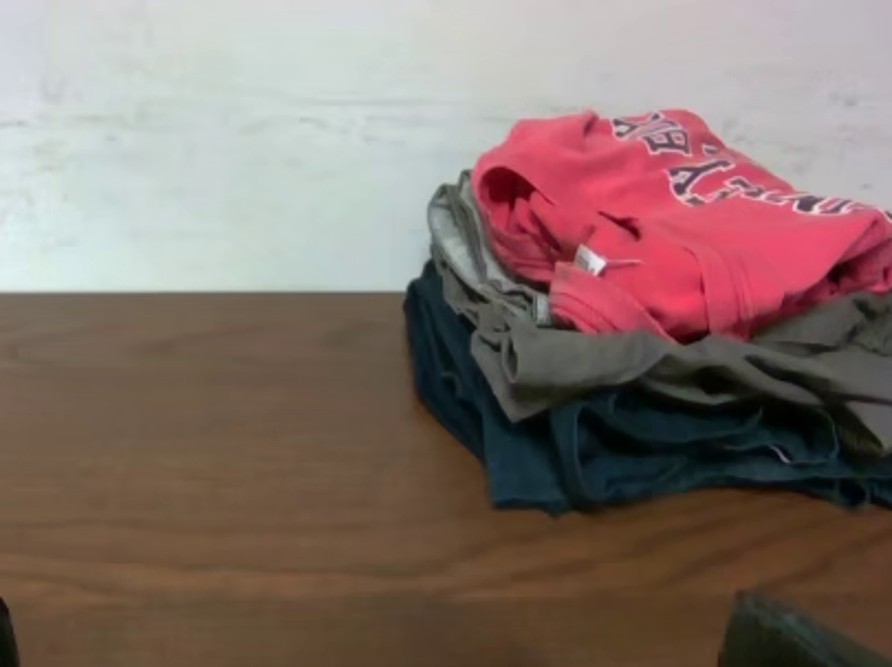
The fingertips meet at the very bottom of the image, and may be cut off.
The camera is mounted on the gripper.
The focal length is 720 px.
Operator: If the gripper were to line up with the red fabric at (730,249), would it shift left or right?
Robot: Looks like right.
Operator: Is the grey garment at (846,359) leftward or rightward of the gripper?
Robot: right
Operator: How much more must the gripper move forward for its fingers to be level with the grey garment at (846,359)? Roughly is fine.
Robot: The grey garment at (846,359): 26 centimetres.
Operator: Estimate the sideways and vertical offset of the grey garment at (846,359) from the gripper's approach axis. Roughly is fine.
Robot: Move the gripper 24 centimetres right and 6 centimetres down.
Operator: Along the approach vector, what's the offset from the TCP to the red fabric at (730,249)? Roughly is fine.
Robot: Estimated 27 centimetres.
